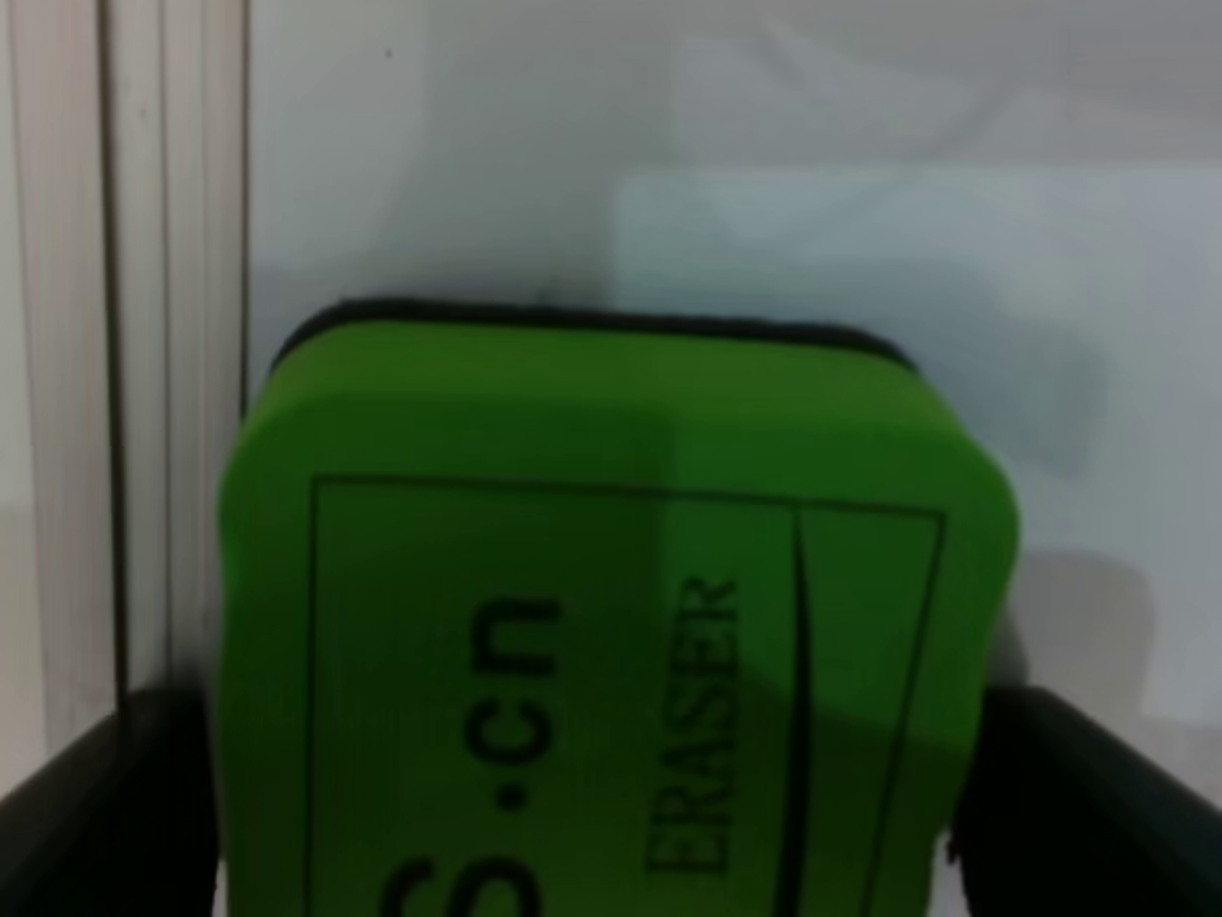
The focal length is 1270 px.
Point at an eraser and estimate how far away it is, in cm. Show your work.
Pixel: (613, 604)
Opposite edges: (223, 608), (998, 608)
Apparent size = 998 - 223 = 775 px
Real size ~ 5.9 cm
Distance from the camera = focal length * real size / apparent size = 1270 * 5.9 / 775 = 9.7 cm
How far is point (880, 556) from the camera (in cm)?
9.7
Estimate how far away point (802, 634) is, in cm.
9.9
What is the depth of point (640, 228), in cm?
11.0
